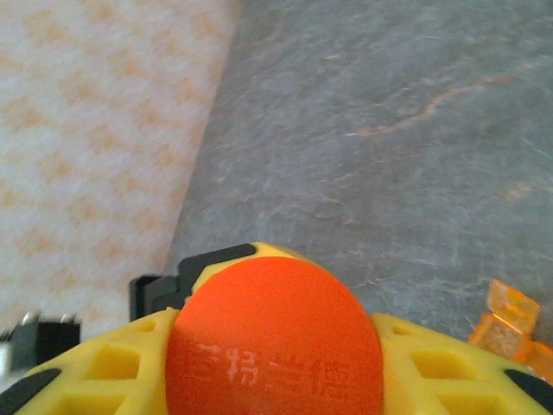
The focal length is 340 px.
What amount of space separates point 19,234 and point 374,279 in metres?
0.606

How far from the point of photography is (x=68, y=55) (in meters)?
0.569

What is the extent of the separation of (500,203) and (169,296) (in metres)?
0.257

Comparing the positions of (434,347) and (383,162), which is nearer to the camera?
(434,347)

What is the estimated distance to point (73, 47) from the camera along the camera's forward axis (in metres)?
0.571

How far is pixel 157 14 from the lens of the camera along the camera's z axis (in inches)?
25.14

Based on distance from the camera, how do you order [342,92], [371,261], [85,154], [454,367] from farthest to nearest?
[85,154] → [342,92] → [371,261] → [454,367]

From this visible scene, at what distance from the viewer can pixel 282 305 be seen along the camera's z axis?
73mm

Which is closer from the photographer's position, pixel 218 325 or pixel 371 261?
pixel 218 325

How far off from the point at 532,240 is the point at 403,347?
238 mm

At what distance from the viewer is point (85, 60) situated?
58.6 centimetres

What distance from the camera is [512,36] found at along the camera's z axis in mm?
283

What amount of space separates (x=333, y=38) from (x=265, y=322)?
45.3 centimetres

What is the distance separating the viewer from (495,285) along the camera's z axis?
218mm

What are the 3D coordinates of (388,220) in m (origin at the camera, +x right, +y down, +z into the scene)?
(0.108, 0.015, 0.338)

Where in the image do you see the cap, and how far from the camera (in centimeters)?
(274,337), 7.2 centimeters

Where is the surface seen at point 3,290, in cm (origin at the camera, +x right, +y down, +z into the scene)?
(-48.8, 15.2, 59.0)

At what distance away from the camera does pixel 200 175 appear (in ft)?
2.123
